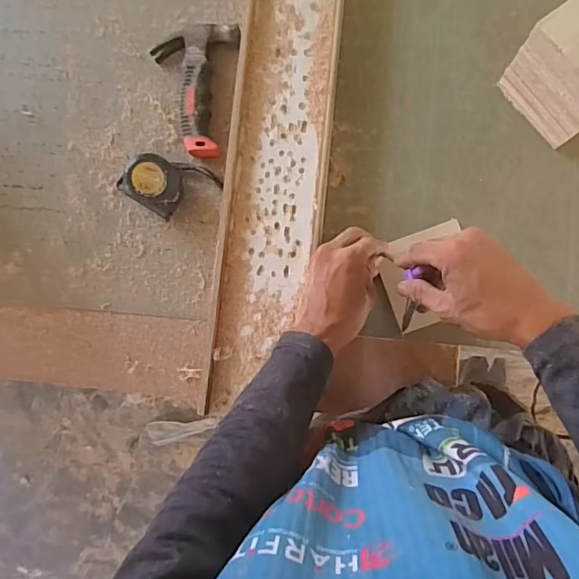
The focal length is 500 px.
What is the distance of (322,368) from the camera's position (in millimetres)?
456

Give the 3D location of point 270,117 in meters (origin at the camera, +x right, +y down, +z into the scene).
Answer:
(-0.020, -0.197, 0.574)

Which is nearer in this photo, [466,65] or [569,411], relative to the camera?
[569,411]

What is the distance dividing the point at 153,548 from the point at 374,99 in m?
0.503

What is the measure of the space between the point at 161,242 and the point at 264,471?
0.314 m

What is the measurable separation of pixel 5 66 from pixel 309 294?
1.603ft

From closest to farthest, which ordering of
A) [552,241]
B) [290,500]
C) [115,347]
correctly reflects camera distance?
[290,500]
[552,241]
[115,347]

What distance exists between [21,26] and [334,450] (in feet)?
2.067

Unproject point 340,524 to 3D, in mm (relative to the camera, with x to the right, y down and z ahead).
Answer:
(37, 167, 355)

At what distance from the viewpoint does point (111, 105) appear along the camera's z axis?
61.5 centimetres

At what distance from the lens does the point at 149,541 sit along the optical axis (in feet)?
1.125

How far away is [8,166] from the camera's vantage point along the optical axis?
2.041ft

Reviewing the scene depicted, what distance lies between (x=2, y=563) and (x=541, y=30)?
1696 millimetres

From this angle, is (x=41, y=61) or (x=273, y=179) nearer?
(x=273, y=179)

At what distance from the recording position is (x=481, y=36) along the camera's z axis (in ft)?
1.848

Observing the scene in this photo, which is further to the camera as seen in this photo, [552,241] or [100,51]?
[100,51]

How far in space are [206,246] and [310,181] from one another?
0.142 meters

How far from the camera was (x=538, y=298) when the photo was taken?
392mm

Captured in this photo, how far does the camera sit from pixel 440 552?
0.301 metres

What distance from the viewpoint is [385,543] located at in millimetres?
326

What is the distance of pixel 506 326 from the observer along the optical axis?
38.4 centimetres

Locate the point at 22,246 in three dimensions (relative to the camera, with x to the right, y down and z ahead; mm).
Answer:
(-316, -51, 615)

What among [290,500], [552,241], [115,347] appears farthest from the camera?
[115,347]
